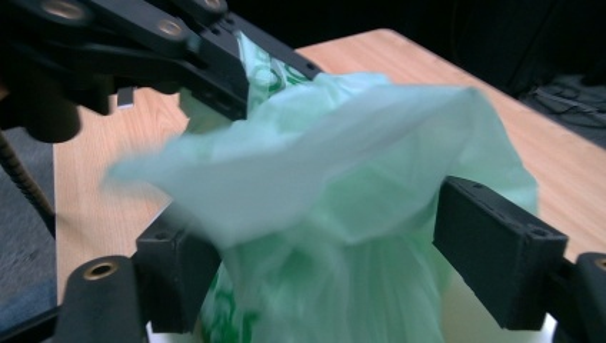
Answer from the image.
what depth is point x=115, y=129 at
Around 0.408 m
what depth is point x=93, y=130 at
Around 0.406 m
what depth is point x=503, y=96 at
Around 0.469 m
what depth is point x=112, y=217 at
Around 0.311 m
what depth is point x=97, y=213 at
Around 0.315 m
